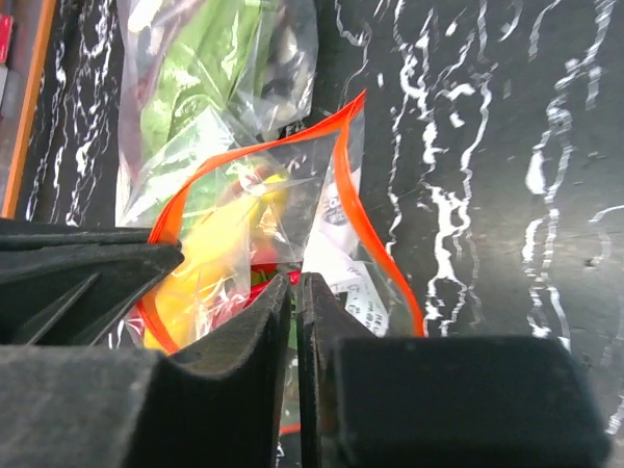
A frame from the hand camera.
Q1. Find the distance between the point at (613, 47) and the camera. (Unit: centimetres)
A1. About 23.7 centimetres

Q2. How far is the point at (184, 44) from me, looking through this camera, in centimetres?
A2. About 29.5 centimetres

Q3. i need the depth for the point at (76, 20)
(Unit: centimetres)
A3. About 54.5 centimetres

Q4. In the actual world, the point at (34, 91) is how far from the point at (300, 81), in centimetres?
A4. About 43.0 centimetres

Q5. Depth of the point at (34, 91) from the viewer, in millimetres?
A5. About 541 millimetres

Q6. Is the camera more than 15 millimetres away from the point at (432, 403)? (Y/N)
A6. Y

